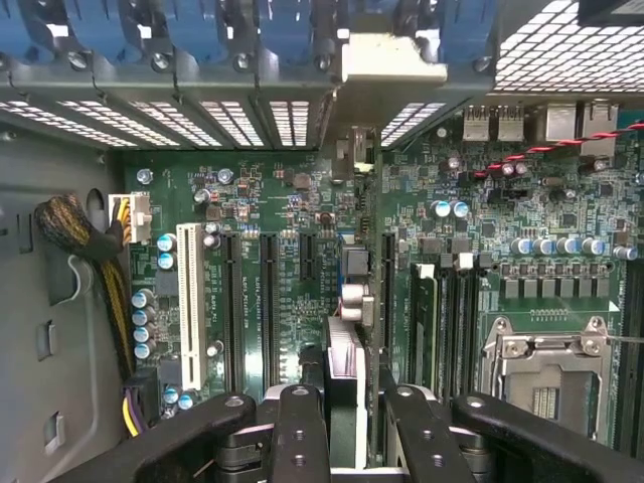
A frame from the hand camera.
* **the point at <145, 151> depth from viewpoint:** 0.204 m
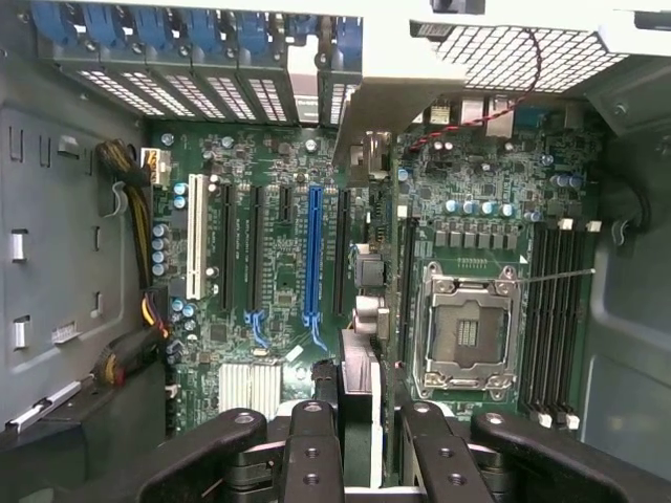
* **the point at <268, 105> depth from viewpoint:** 0.239 m
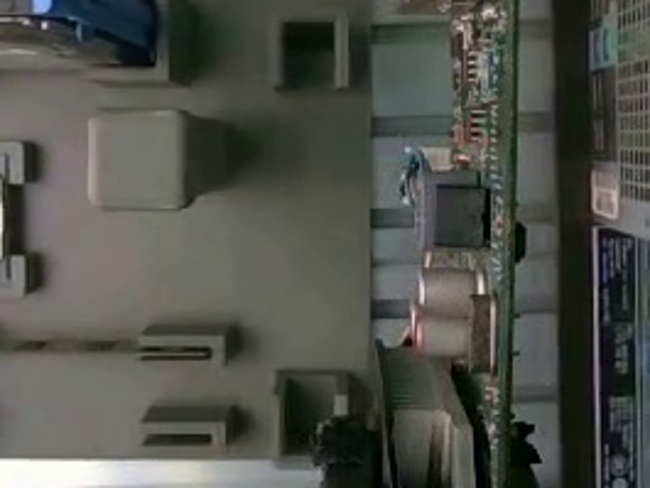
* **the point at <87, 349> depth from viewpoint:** 0.405 m
